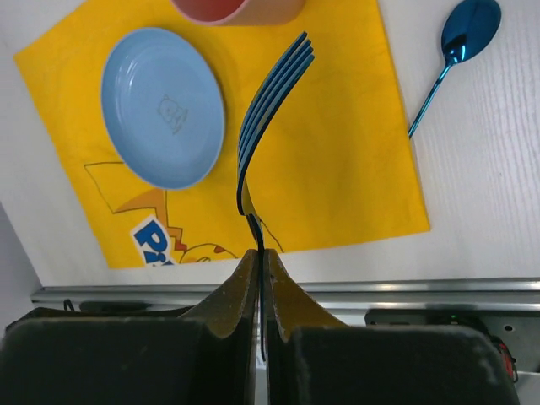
Depth to pixel [137, 194], please.
Answer: Roughly 52.1 cm
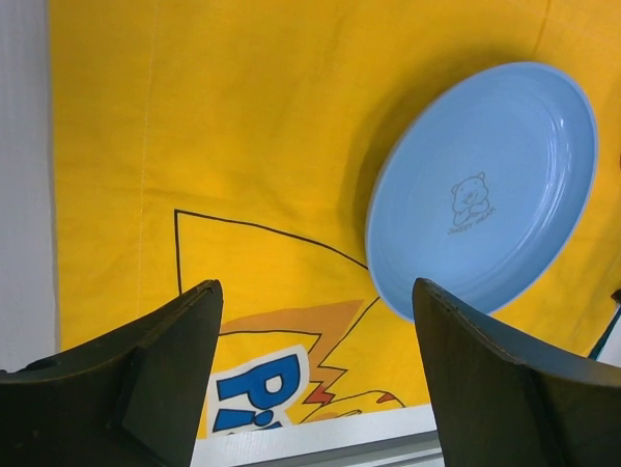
Depth to pixel [357, 332], please.
Answer: Roughly 33.1 cm
